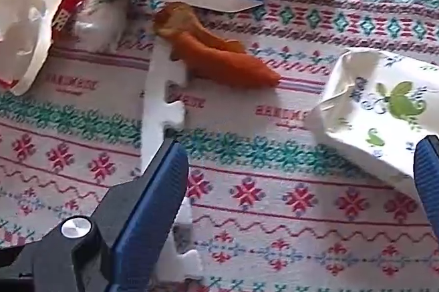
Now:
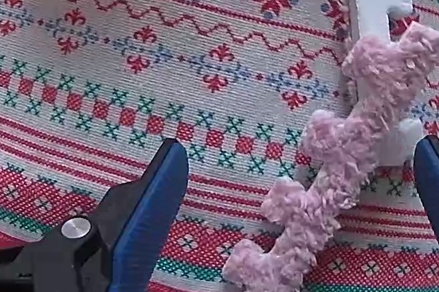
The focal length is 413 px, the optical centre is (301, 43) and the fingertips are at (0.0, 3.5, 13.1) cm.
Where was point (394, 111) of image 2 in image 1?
[174, 243]
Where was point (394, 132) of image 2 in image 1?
[172, 258]
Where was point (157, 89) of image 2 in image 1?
[36, 225]
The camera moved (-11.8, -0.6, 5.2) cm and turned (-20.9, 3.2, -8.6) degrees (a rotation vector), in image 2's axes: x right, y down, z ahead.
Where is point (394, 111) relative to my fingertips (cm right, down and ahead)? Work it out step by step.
In image 1: (174, 243)
Lens distortion: too large to triangulate
Estimated depth: about 13.7 cm
Right of the camera = (x - centre x) * depth / focal length = (394 - 301) * 13.7 / 413 = 3.1 cm
Down from the camera = (y - centre y) * depth / focal length = (111 - 43) * 13.7 / 413 = 2.3 cm
Offset = (right, down, depth) - fingertips = (3.1, 2.3, 13.7) - (0.0, 3.5, 13.1) = (3.1, -1.2, 0.6) cm
Between the fingers? maybe
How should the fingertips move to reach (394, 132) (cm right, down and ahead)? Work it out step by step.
In image 1: (172, 258)
Lens distortion: too large to triangulate
Estimated depth: about 14.5 cm
Right of the camera: about 3.4 cm
Down from the camera: about 3.2 cm
Offset = (right, down, depth) - fingertips = (3.4, 3.2, 14.5) - (0.0, 3.5, 13.1) = (3.4, -0.3, 1.4) cm
Between the fingers? maybe
